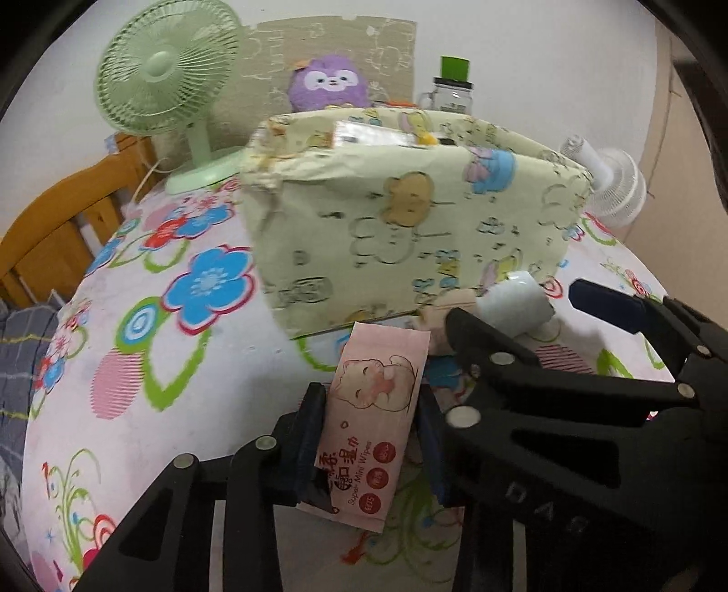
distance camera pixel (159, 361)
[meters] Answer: 0.142 m.
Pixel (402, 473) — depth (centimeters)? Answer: 10.8 cm.
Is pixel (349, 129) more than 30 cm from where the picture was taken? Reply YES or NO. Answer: NO.
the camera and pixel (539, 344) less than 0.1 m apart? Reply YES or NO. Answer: NO.
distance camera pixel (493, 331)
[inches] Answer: 3.7 in.
